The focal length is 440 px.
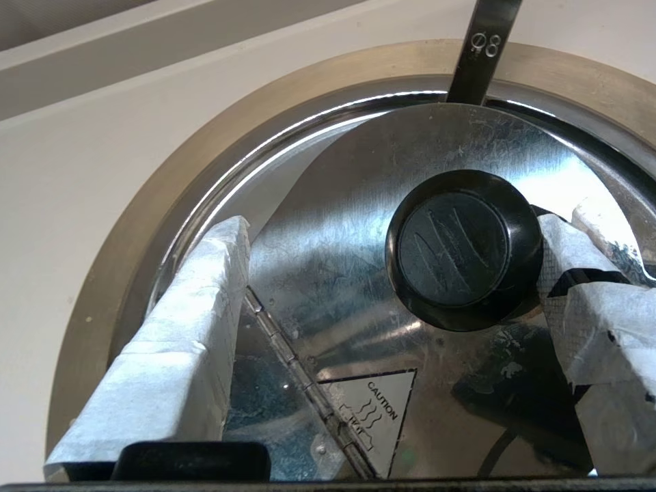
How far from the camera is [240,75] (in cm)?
24.4

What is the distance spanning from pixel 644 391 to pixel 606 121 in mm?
159

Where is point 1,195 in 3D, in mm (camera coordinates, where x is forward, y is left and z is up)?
(239, 172, 27)

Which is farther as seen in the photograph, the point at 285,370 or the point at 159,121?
the point at 159,121

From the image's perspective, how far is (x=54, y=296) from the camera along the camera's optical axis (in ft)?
0.679

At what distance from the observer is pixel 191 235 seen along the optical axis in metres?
0.202

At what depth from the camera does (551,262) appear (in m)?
0.096

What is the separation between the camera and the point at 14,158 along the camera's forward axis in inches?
9.79

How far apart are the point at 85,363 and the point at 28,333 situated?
1.47 inches

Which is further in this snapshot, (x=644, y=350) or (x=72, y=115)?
(x=72, y=115)

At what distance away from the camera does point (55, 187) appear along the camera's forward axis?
23.4cm

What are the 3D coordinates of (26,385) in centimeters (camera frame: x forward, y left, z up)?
(19.0, 12.7, -5.9)

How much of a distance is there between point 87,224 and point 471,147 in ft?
0.609

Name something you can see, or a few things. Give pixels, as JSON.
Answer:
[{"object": "stainless lid", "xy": [334, 273]}]

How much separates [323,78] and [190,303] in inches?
6.69

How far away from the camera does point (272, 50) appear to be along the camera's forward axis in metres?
0.247

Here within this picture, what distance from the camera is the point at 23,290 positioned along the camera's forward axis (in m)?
0.211

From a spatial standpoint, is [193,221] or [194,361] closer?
[194,361]
